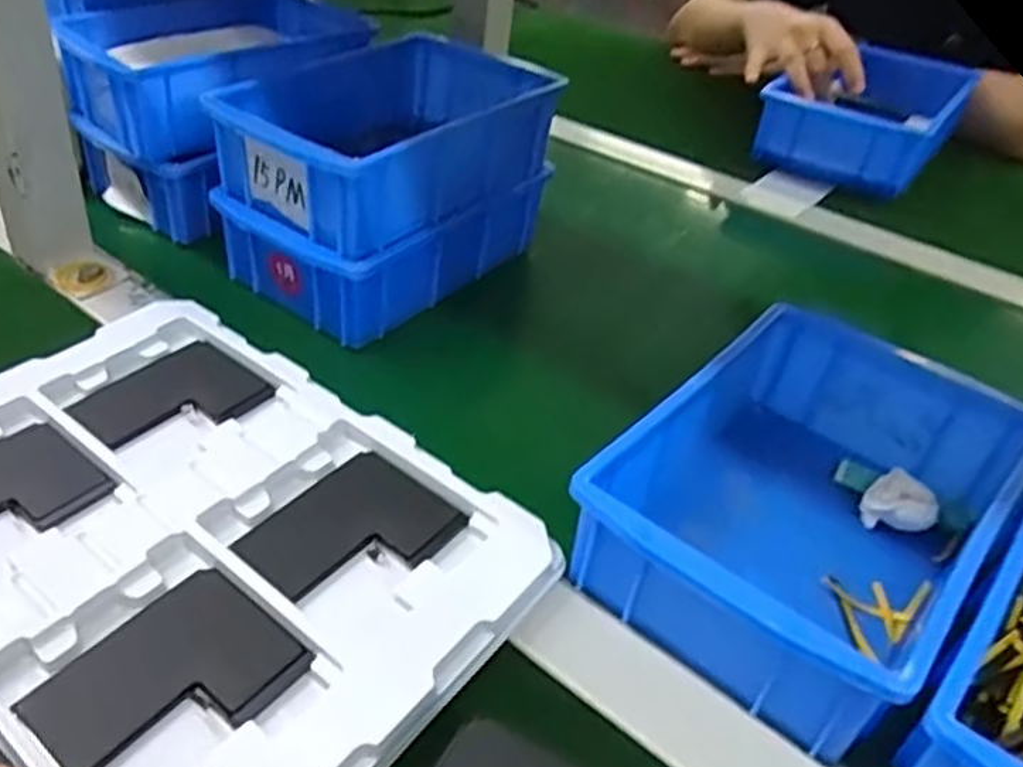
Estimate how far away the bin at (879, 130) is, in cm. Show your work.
Endpoints: (760, 90), (951, 136)
Real size ~ 17.4 cm
Size in pixels = sqrt((951 - 760)**2 + (136 - 90)**2) = 196 px
Focal length ~ 860 px
Distance = focal length * real size / size in pixels = 860 * 17.4 / 196 = 76.3 cm
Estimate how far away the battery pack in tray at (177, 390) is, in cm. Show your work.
Endpoints: (67, 410), (275, 389)
Real size ~ 11.2 cm
Size in pixels = sqrt((275 - 67)**2 + (410 - 389)**2) = 209 px
Distance = focal length * real size / size in pixels = 860 * 11.2 / 209 = 46.1 cm
